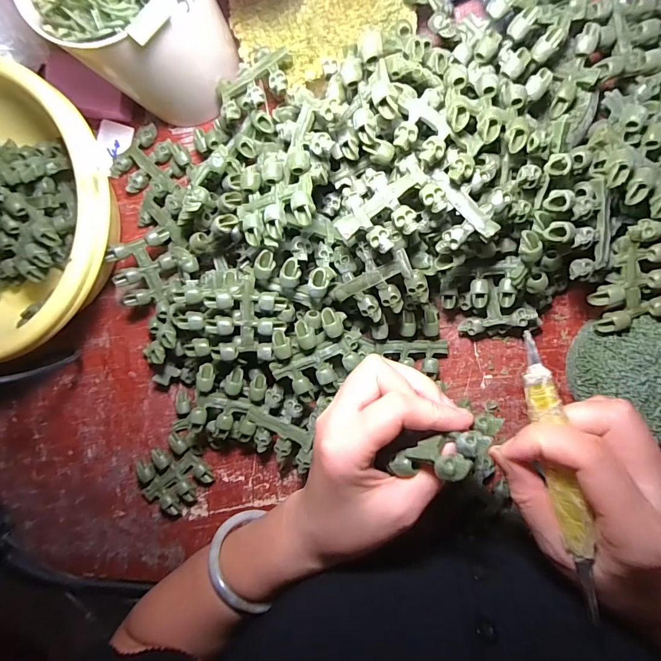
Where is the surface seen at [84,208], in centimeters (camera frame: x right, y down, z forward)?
(-17.6, -8.7, 28.4)

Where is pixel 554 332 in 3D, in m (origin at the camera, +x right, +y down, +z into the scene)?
(0.178, 0.002, 0.315)

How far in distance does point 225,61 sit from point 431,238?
225 millimetres

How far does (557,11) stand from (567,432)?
27.7cm

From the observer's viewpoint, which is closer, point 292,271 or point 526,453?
point 526,453

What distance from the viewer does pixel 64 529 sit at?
37.7 centimetres

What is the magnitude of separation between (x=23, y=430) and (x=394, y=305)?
1.222 ft

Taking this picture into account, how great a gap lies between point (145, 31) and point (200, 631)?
15.36 inches

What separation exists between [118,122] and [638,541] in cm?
47.7

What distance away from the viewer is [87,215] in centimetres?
28.5

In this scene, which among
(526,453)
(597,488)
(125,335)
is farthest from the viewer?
(125,335)

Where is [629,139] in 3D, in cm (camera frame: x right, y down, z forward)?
(18.6, -11.9, 24.6)

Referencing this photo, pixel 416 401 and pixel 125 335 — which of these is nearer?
pixel 416 401

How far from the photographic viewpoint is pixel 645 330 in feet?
0.935

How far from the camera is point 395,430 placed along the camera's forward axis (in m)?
0.211

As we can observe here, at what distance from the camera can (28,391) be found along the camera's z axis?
378 mm

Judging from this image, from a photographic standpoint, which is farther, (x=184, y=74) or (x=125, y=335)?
(x=125, y=335)

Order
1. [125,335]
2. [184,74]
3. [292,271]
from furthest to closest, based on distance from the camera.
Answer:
[125,335]
[184,74]
[292,271]

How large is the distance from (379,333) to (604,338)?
0.539 feet

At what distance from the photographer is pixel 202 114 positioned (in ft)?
1.143

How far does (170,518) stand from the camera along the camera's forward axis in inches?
14.19

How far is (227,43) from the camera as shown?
1.041 feet

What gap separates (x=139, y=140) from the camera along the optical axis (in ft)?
1.144
